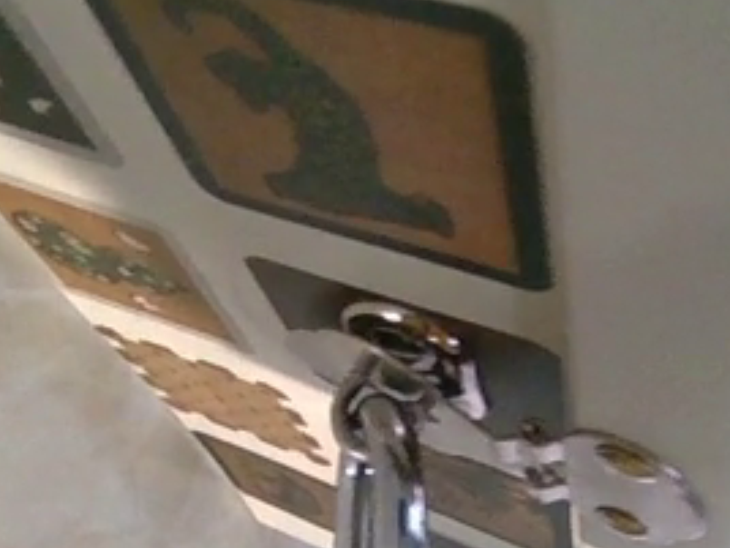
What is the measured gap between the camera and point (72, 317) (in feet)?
0.448

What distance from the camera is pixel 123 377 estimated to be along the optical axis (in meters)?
0.151

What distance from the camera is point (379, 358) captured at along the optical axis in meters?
0.086

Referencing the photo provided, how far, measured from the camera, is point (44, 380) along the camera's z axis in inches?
5.30
